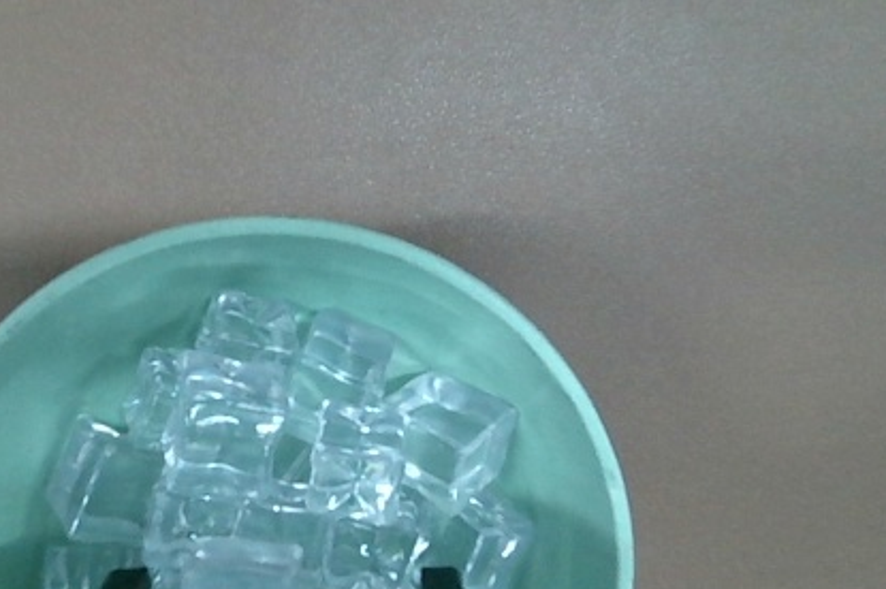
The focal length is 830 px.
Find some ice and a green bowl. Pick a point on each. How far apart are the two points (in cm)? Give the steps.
Ice: at (457, 427), depth ≈ 18.0 cm
Green bowl: at (60, 357), depth ≈ 16.9 cm
Offset in the image plane ≈ 8.4 cm
Depth offset = 18.0 − 16.9 = 1.1 cm
Distance = √(offset in the image plane² + depth offset²) = √(8.4² + 1.1²) = 8.5 cm
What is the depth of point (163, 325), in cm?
17.9
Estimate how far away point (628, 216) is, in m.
0.198
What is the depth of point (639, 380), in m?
0.204
